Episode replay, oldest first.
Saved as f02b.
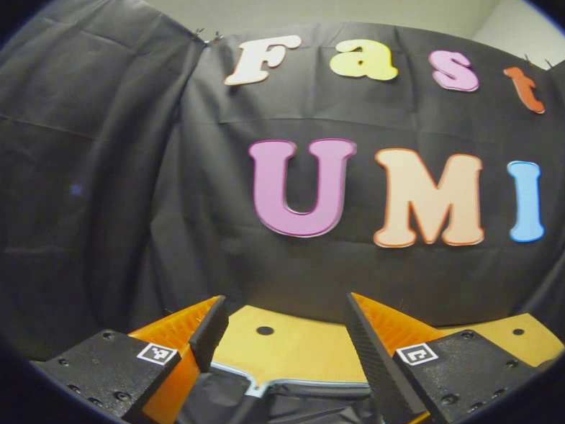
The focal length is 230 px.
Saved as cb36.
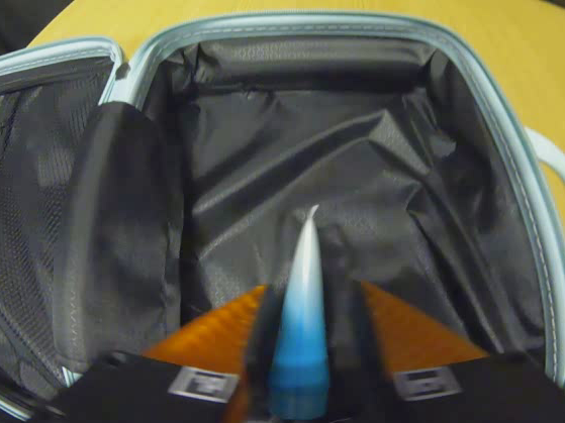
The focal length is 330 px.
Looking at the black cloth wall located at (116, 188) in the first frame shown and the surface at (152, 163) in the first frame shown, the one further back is the surface at (152, 163) in the first frame shown.
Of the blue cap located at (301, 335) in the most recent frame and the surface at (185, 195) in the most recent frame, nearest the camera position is the blue cap located at (301, 335) in the most recent frame.
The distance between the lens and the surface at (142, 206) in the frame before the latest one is 76.3 centimetres.
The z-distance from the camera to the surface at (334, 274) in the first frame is 68.3 centimetres.
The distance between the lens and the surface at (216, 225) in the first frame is 82.2 centimetres.
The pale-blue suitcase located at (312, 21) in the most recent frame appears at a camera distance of 17.7 centimetres.
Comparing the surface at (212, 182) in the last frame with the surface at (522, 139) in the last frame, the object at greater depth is the surface at (212, 182) in the last frame.
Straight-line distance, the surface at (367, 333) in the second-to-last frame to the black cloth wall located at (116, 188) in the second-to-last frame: 85.6 centimetres.
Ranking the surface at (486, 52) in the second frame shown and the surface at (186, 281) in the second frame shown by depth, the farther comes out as the surface at (486, 52) in the second frame shown.
